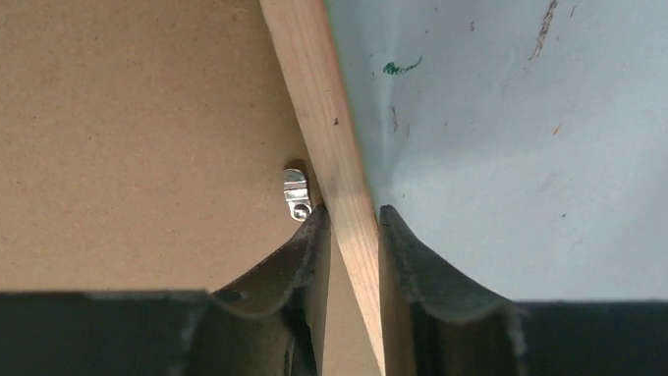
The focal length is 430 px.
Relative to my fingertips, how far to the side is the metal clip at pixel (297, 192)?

From here, 2.0 cm left.

